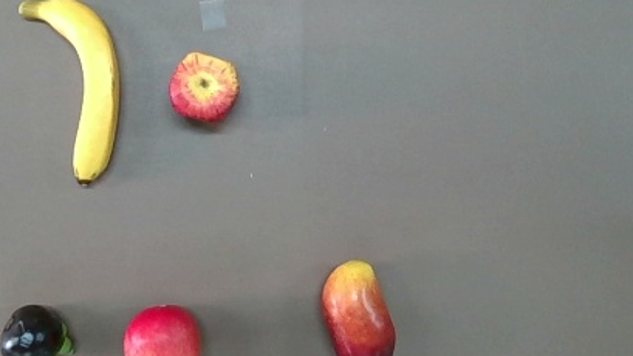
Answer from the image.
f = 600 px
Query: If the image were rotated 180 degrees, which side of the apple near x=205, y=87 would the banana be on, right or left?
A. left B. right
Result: B
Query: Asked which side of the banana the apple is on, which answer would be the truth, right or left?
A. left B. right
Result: B
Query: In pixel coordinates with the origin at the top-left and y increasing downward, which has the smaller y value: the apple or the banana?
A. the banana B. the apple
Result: A
